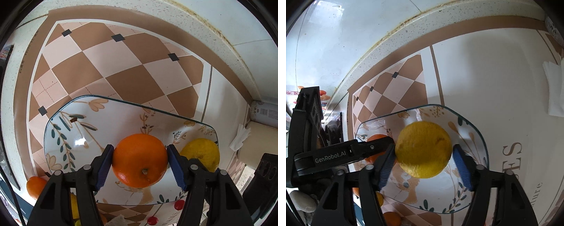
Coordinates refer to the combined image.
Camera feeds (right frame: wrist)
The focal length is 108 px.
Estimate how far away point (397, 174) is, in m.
0.178
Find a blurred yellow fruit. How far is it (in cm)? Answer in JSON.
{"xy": [423, 149], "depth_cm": 9.0}
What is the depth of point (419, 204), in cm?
13.5
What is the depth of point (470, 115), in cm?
12.8
